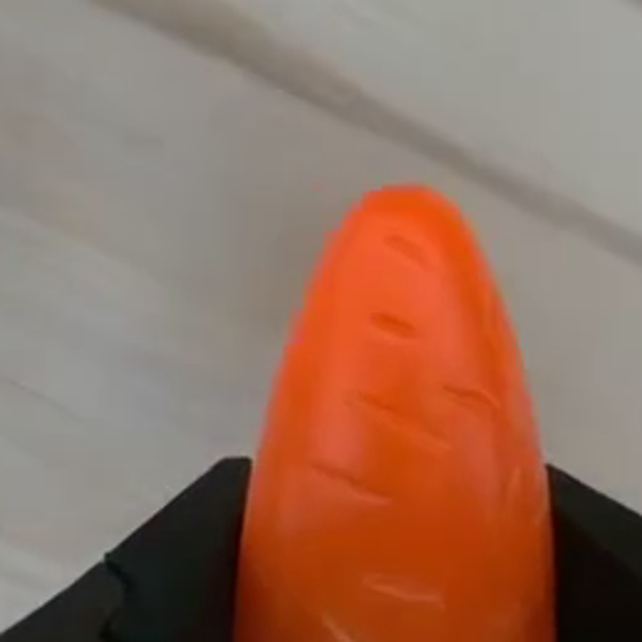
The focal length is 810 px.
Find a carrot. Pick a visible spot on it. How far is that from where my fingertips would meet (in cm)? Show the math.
Where the fingertips would meet: pixel (403, 507), depth ≈ 11.0 cm
Carrot: pixel (397, 549), depth ≈ 7.5 cm
Ahead = object depth − fingertip depth = 7.5 − 11.0 = -3.5 cm
Right of the fingertips ≈ -0.4 cm
Down from the fingertips ≈ -0.2 cm
Distance = √(ahead² + right² + down²) = √((-3.5)² + (-0.4)² + (-0.2)²) = 3.5 cm
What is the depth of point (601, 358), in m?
0.169
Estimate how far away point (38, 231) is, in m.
0.169
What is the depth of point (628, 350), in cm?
16.9
